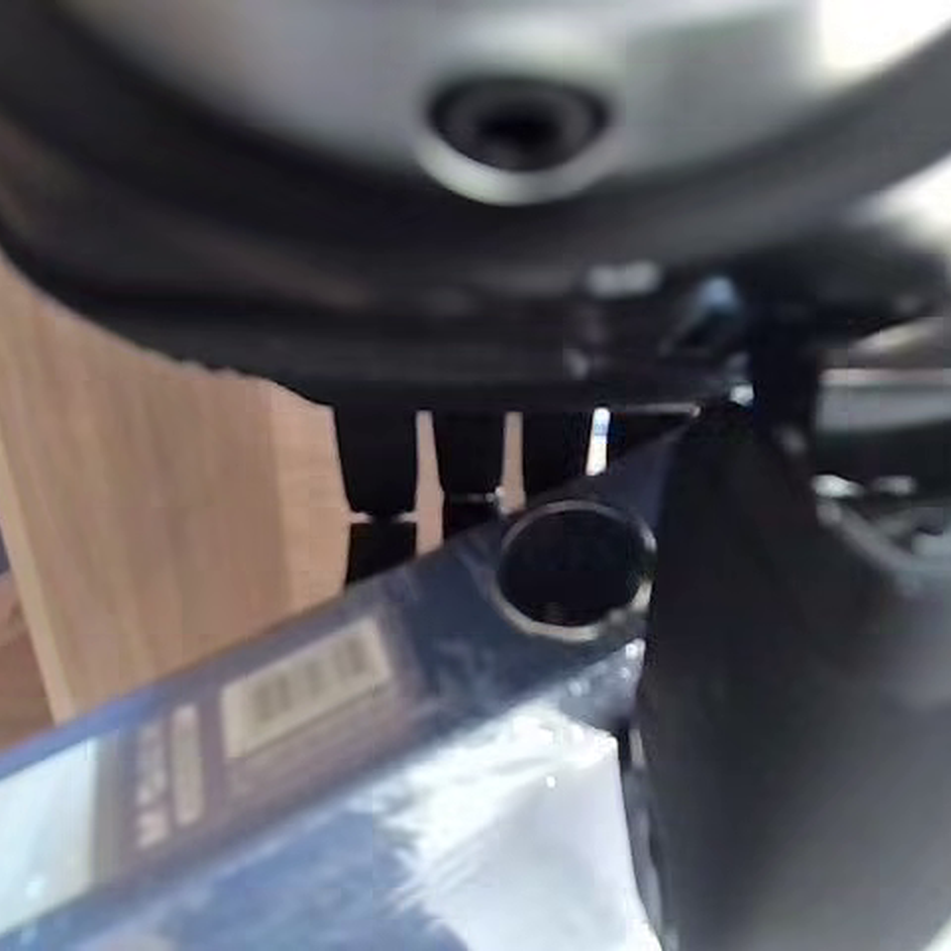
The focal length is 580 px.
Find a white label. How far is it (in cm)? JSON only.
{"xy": [268, 704], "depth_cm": 8.3}
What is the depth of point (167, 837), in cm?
7.6
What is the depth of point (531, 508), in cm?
9.0
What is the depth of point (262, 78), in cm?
4.2
